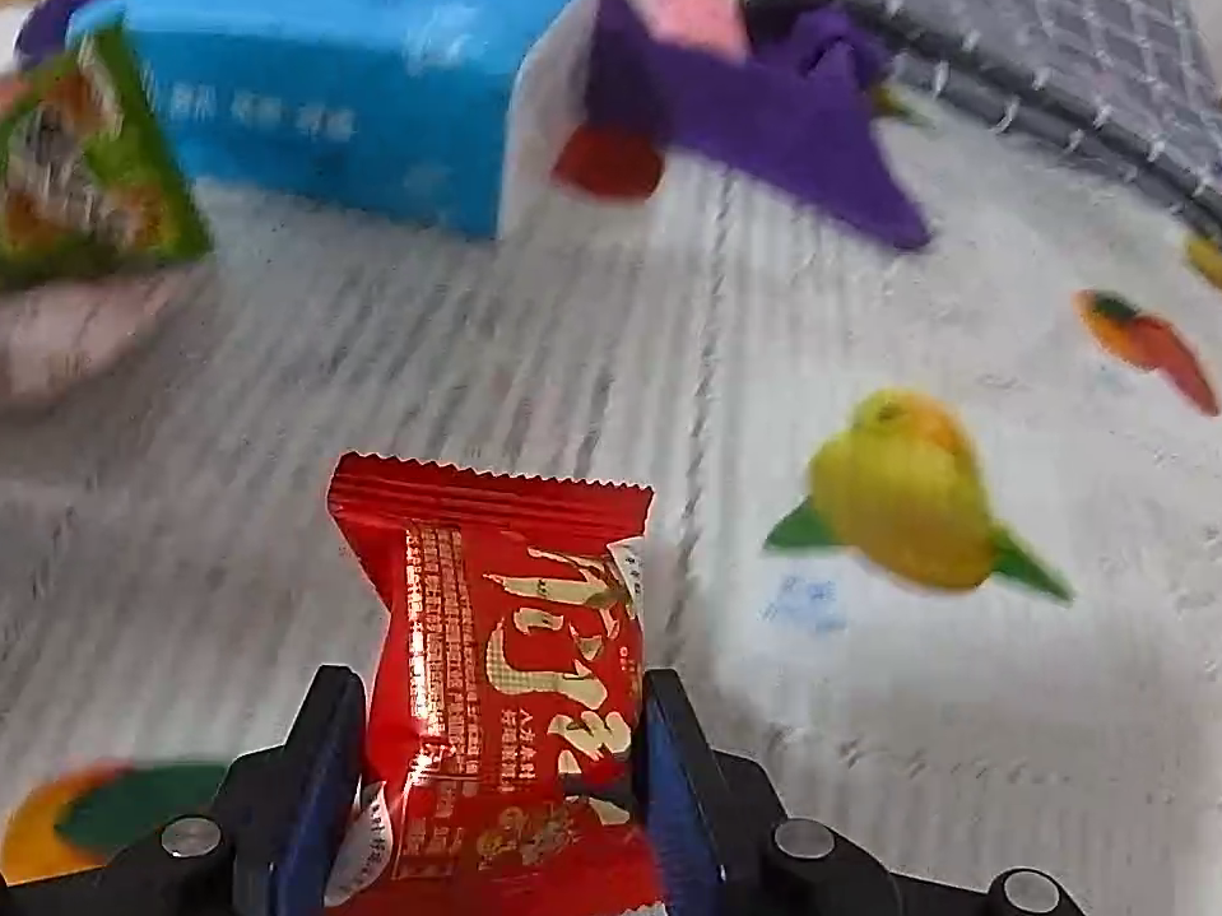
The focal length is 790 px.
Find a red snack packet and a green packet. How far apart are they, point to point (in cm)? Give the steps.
Red snack packet: pixel (492, 826), depth ≈ 9.7 cm
Green packet: pixel (68, 182), depth ≈ 16.6 cm
Offset in the image plane ≈ 16.3 cm
Depth offset = 16.6 - 9.7 = 6.9 cm
Distance = sqrt(offset in the image plane^2 + depth offset^2) = sqrt(16.3^2 + 6.9^2) = 17.7 cm
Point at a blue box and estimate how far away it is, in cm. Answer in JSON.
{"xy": [386, 78], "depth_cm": 18.3}
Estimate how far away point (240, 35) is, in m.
0.184
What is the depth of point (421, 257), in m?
0.208
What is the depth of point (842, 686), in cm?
14.1
